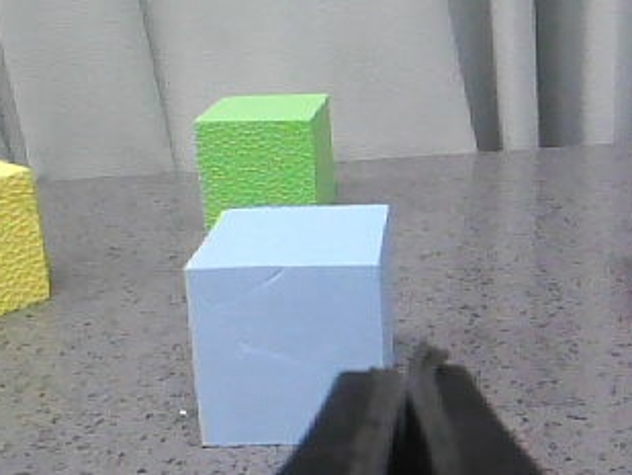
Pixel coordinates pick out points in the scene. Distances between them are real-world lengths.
pixel (37,150) distance from pixel (140,50)	8.9 cm
farther one between pixel (260,424) and pixel (448,283)	pixel (448,283)
pixel (448,283)–pixel (530,353) distance	7.7 cm
